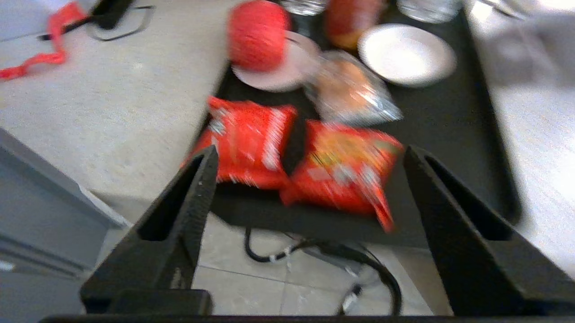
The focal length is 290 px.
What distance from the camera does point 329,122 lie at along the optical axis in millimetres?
309

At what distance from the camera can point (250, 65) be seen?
0.35 m

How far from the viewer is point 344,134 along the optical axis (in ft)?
0.94

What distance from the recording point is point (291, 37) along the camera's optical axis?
400mm

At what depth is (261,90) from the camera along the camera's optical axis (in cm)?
35.9

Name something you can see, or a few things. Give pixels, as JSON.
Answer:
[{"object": "silvery clear packet", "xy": [351, 89]}, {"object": "black rectangular tray", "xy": [467, 134]}, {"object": "white empty plate", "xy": [406, 54]}]

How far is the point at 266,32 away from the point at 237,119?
4.50 inches

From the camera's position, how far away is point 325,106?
0.32 m

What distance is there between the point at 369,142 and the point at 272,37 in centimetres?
16.7

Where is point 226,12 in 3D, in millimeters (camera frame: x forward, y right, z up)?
(502, -109, 261)

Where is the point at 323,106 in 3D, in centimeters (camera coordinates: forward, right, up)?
(31.9, 3.8, 6.2)

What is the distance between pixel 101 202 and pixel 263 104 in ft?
0.67

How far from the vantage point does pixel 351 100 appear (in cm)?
31.1

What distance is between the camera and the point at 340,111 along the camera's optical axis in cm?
31.0

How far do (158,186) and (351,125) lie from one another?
0.22m
